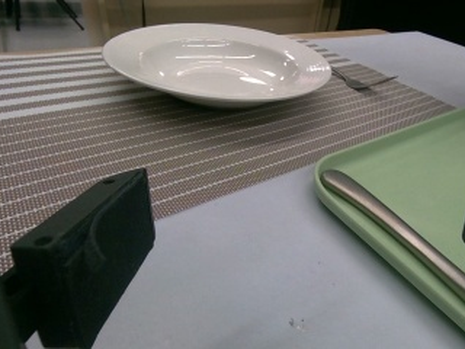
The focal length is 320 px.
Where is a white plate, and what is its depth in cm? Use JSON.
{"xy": [224, 66], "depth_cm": 35.2}
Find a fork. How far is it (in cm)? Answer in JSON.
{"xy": [355, 83], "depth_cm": 38.2}
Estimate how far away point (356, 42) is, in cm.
55.0
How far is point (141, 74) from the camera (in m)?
0.267
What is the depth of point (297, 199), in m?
0.205
